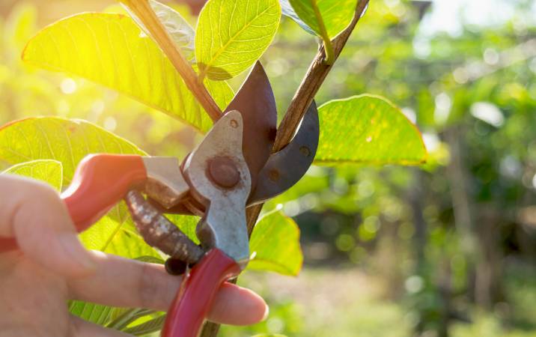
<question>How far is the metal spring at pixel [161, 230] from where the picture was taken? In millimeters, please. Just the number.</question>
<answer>379</answer>
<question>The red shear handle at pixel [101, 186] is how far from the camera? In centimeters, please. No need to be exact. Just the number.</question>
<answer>38</answer>
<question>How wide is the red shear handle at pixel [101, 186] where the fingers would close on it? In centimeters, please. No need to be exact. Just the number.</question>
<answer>2</answer>
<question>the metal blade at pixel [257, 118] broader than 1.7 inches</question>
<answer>No.</answer>
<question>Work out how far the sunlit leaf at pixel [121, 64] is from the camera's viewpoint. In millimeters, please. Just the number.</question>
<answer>454</answer>
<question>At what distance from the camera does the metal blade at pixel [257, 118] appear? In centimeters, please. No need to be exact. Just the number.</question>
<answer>44</answer>
